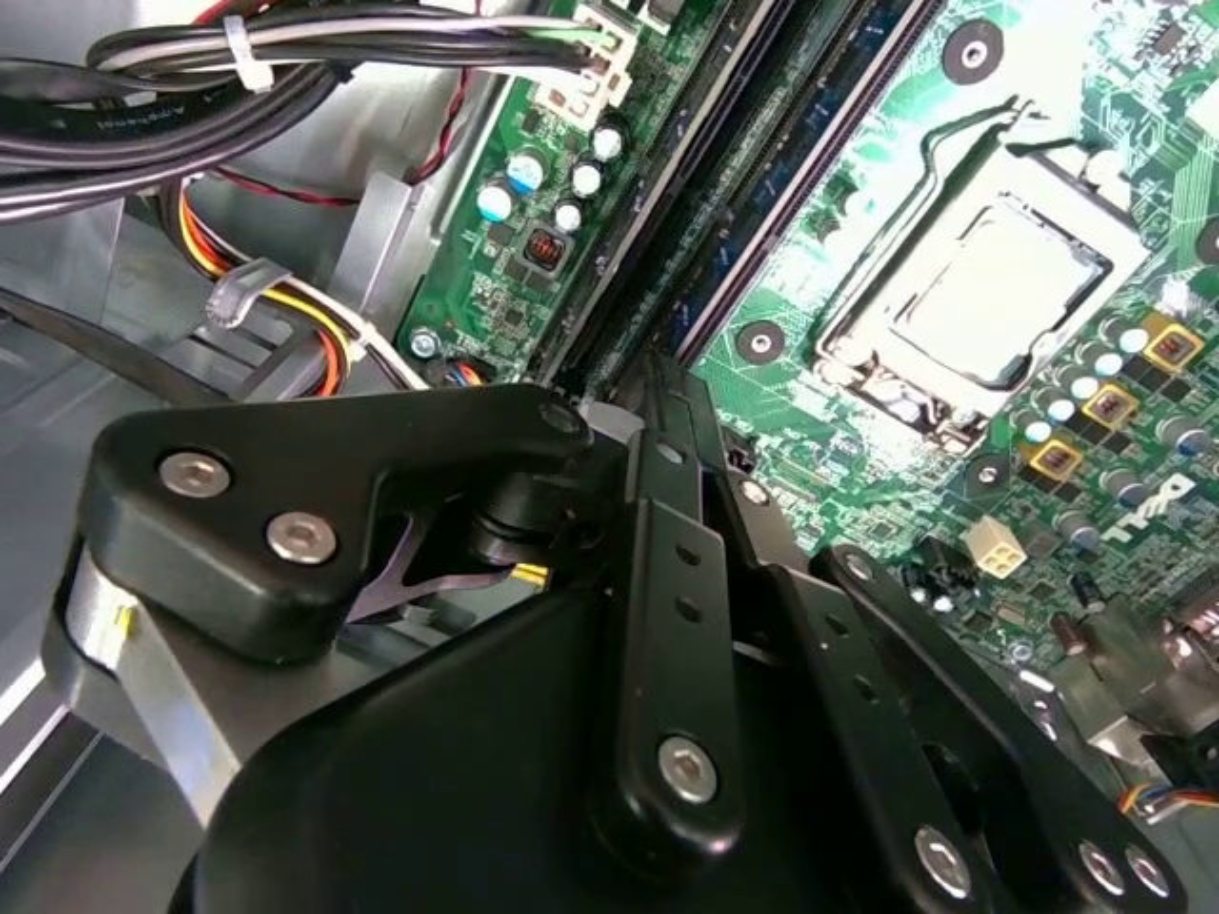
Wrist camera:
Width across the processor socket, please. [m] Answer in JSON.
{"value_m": 0.052}
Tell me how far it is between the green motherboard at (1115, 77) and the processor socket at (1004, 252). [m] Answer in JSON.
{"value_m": 0.038}
